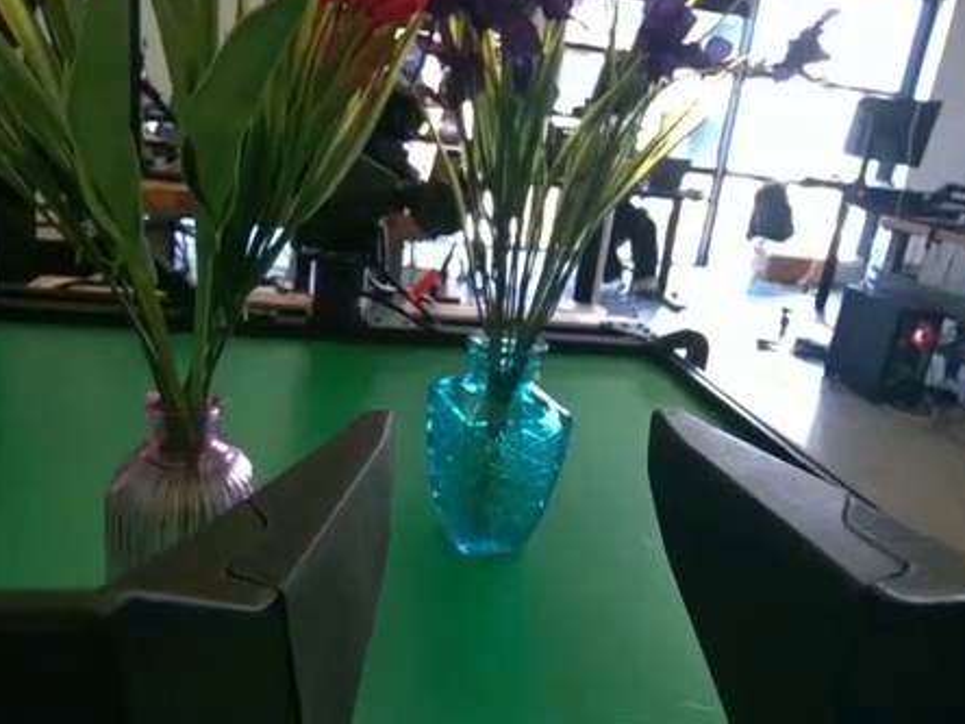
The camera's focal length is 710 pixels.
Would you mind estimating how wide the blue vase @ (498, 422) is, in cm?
7.8 centimetres

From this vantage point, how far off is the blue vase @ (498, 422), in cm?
38.5 centimetres

